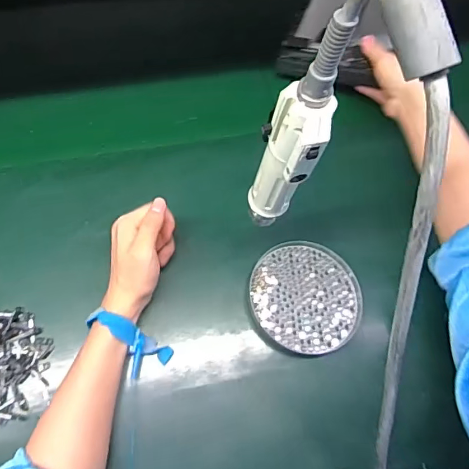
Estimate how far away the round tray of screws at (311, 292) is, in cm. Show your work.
Edge pixels: (247, 298), (362, 298)
Actual size ≈ 12.4 cm
Size in pixels = 362 - 247 = 115 px
Focal length ≈ 430 px
Depth = focal length * actual size / size in pixels = 430 * 12.4 / 115 = 46.4 cm
